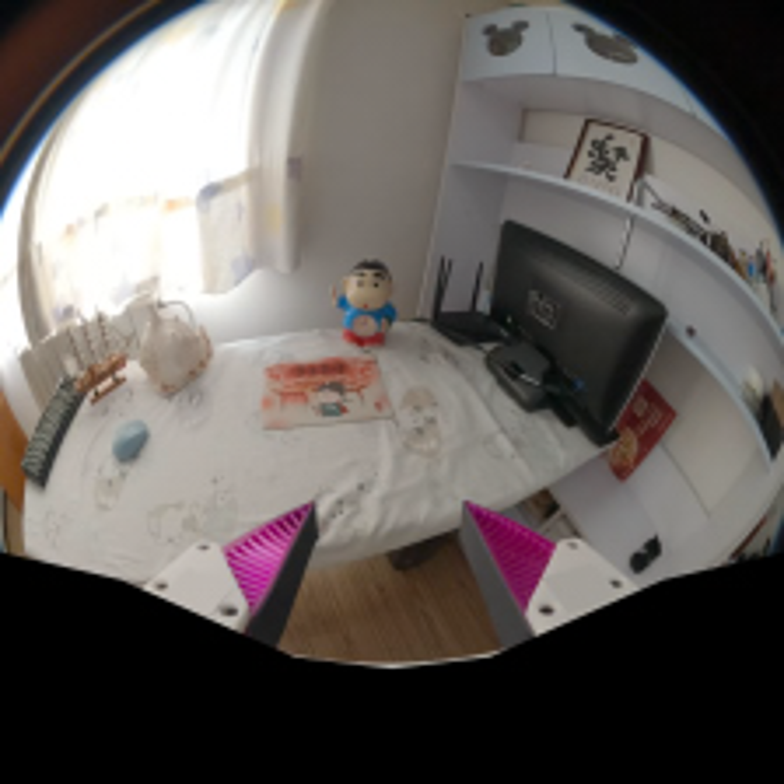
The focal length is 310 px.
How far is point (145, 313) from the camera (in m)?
0.667
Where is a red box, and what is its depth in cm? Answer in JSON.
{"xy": [642, 428], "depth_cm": 64.1}
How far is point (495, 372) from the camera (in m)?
0.746
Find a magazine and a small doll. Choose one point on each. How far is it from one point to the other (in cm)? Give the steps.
Magazine: at (327, 390), depth ~ 63.8 cm
Small doll: at (365, 302), depth ~ 68.0 cm
Offset in the image plane ~ 21.4 cm
Depth offset = 68.0 - 63.8 = 4.2 cm
Total distance = sqrt(offset in the image plane**2 + depth offset**2) = sqrt(21.4**2 + 4.2**2) = 21.8 cm
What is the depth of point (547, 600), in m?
0.065
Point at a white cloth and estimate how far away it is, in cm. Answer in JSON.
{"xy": [246, 484], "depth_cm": 43.7}
